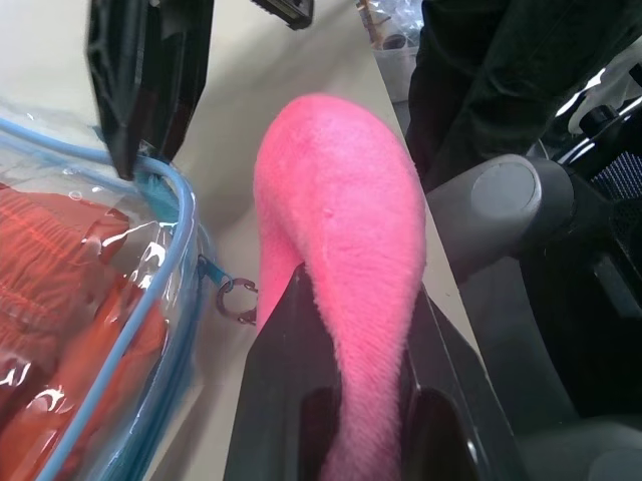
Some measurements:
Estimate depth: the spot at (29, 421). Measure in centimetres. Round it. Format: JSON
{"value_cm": 12}

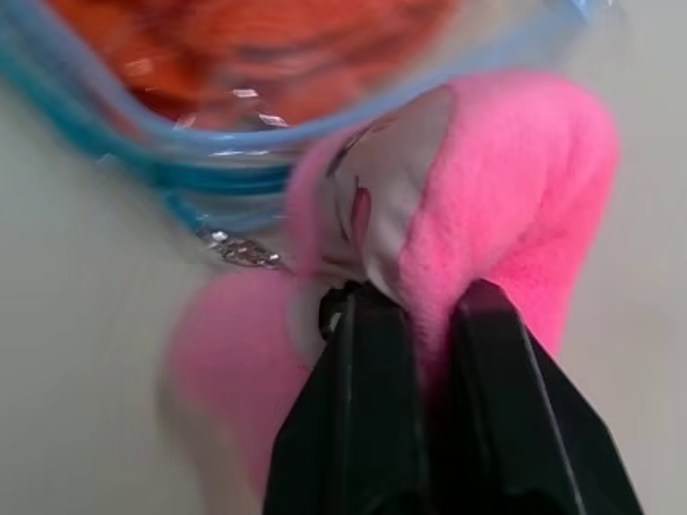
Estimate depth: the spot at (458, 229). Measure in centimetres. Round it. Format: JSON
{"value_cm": 8}

